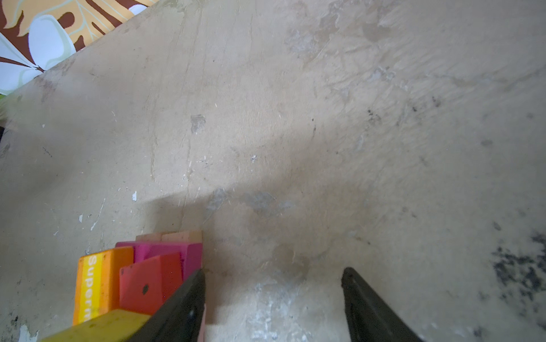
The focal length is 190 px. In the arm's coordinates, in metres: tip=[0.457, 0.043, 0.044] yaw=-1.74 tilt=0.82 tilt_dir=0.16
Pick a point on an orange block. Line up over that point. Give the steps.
Orange block: pixel (97, 280)
Going straight down, the gripper lands at: (285, 269)
Error right in the picture ≈ -0.100 m
Error up in the picture ≈ -0.004 m
Picture right, in the arm's axes = (cos(yaw), sin(yaw)) = (cos(-1.74), sin(-1.74)) = (-0.168, -0.986)
Picture up, in the arm's axes = (-sin(yaw), cos(yaw)) = (0.986, -0.168)
Move = error right · picture right + error up · picture up = -0.100 · (-0.168, -0.986) + (-0.004) · (0.986, -0.168) = (0.013, 0.099) m
New position = tip + move = (0.457, 0.043) + (0.013, 0.099) = (0.470, 0.142) m
Distance to move = √(0.013² + 0.099²) = 0.100 m
Lined up before moving (within 0.02 m)? 0.100 ≥ 0.02, so no
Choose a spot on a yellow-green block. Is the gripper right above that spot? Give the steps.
Yellow-green block: pixel (112, 327)
Going straight down, the gripper lands at: (285, 269)
Error right in the picture ≈ -0.063 m
Error up in the picture ≈ -0.016 m
Picture right, in the arm's axes = (cos(yaw), sin(yaw)) = (cos(-1.74), sin(-1.74)) = (-0.168, -0.986)
Picture up, in the arm's axes = (-sin(yaw), cos(yaw)) = (0.986, -0.168)
Move = error right · picture right + error up · picture up = -0.063 · (-0.168, -0.986) + (-0.016) · (0.986, -0.168) = (-0.005, 0.065) m
New position = tip + move = (0.457, 0.043) + (-0.005, 0.065) = (0.452, 0.108) m
Distance to move = √((-0.005)² + 0.065²) = 0.065 m
Lined up (within 0.02 m)? 0.065 ≥ 0.02, so no
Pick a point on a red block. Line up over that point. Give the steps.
Red block: pixel (150, 279)
Going straight down, the gripper lands at: (285, 269)
Error right in the picture ≈ -0.060 m
Error up in the picture ≈ -0.001 m
Picture right, in the arm's axes = (cos(yaw), sin(yaw)) = (cos(-1.74), sin(-1.74)) = (-0.168, -0.986)
Picture up, in the arm's axes = (-sin(yaw), cos(yaw)) = (0.986, -0.168)
Move = error right · picture right + error up · picture up = -0.060 · (-0.168, -0.986) + (-0.001) · (0.986, -0.168) = (0.009, 0.059) m
New position = tip + move = (0.457, 0.043) + (0.009, 0.059) = (0.466, 0.102) m
Distance to move = √(0.009² + 0.059²) = 0.060 m
Lined up before moving (within 0.02 m)? 0.060 ≥ 0.02, so no
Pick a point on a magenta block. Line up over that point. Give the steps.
Magenta block: pixel (146, 248)
Going straight down, the gripper lands at: (285, 269)
Error right in the picture ≈ -0.081 m
Error up in the picture ≈ 0.012 m
Picture right, in the arm's axes = (cos(yaw), sin(yaw)) = (cos(-1.74), sin(-1.74)) = (-0.168, -0.986)
Picture up, in the arm's axes = (-sin(yaw), cos(yaw)) = (0.986, -0.168)
Move = error right · picture right + error up · picture up = -0.081 · (-0.168, -0.986) + 0.012 · (0.986, -0.168) = (0.025, 0.078) m
New position = tip + move = (0.457, 0.043) + (0.025, 0.078) = (0.482, 0.121) m
Distance to move = √(0.025² + 0.078²) = 0.082 m
Lined up before moving (within 0.02 m)? 0.082 ≥ 0.02, so no
